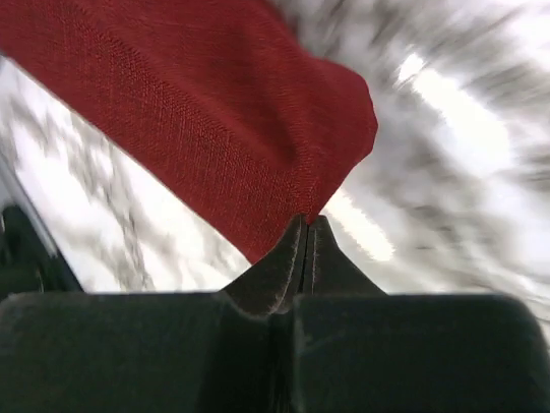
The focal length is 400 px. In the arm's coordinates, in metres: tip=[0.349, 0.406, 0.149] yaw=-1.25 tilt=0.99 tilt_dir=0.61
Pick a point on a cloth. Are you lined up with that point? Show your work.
Cloth: at (144, 24)
Where the gripper would land if it went straight down: (398, 210)
Offset right in the picture ≈ -0.098 m
Offset up in the picture ≈ 0.099 m
Picture right, in the arm's axes = (cos(yaw), sin(yaw)) = (cos(-1.25), sin(-1.25)) = (0.315, -0.949)
Picture up, in the arm's axes = (-sin(yaw), cos(yaw)) = (0.949, 0.315)
Move = offset right × picture right + offset up × picture up = -0.098 × (0.315, -0.949) + 0.099 × (0.949, 0.315) = (0.063, 0.124) m
Goal = tip + move = (0.349, 0.406) + (0.063, 0.124) = (0.412, 0.530) m
Distance to move = √(0.063² + 0.124²) = 0.139 m
Lined up (within 0.02 m)? 0.139 ≥ 0.02, so no
